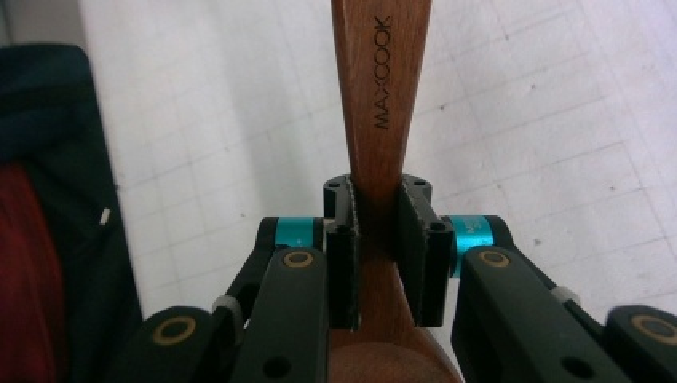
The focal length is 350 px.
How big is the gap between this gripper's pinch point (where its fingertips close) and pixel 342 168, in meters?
0.055

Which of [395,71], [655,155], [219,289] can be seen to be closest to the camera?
[395,71]

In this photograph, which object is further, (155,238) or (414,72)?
(155,238)

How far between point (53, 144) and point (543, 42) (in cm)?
39.9

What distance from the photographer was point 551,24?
0.145 metres

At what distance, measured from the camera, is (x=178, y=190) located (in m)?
0.187

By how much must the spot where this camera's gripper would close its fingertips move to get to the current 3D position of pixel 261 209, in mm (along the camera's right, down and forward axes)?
(-47, 3, 61)

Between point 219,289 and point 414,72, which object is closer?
point 414,72

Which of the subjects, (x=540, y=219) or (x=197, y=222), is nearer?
(x=540, y=219)

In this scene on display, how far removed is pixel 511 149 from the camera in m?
0.146

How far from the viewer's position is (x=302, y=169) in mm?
169

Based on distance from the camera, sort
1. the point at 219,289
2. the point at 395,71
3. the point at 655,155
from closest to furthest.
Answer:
1. the point at 395,71
2. the point at 655,155
3. the point at 219,289

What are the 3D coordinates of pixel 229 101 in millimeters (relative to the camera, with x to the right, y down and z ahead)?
(-57, -47, 182)

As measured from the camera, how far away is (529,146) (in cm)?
14.4

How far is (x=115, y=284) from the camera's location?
0.970ft

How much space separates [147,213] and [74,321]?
0.183 metres

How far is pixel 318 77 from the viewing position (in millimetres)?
170

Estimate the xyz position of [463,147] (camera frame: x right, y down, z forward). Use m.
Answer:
(0.055, -0.019, 0.151)

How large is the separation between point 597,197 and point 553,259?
0.030 metres

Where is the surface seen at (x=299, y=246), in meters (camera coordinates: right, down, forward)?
(-0.008, 0.012, 0.075)

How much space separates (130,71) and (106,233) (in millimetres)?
174

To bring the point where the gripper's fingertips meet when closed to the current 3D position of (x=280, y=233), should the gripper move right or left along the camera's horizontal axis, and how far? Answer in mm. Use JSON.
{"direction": "left", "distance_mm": 22}

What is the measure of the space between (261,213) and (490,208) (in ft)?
0.349

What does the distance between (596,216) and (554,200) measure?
1.6cm

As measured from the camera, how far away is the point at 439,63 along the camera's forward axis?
0.156 metres

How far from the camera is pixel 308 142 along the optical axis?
0.169 meters

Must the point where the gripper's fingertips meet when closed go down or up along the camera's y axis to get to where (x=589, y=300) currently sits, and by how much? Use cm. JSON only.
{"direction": "down", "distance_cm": 3.6}
